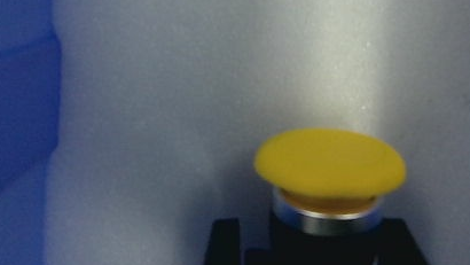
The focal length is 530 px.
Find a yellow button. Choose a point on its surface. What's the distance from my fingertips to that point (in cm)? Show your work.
Where the fingertips would meet: pixel (309, 255), depth ~ 16.0 cm
Yellow button: pixel (321, 163), depth ~ 14.5 cm
Ahead = object depth - fingertip depth = 14.5 - 16.0 = -1.5 cm
Right of the fingertips ~ 0.2 cm
Down from the fingertips ~ -3.1 cm
Distance = sqrt(ahead**2 + right**2 + down**2) = sqrt((-1.5)**2 + 0.2**2 + (-3.1)**2) = 3.4 cm
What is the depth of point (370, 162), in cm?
14.7
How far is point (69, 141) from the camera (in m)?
0.163
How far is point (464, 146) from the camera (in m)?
0.168
